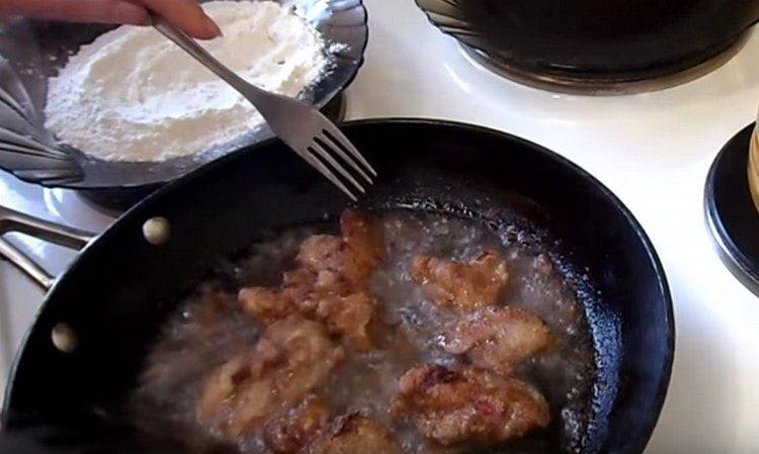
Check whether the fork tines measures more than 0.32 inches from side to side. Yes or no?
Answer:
yes
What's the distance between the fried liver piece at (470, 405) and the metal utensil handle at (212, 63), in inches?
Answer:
8.7
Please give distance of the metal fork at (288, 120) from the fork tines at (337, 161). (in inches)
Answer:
1.2
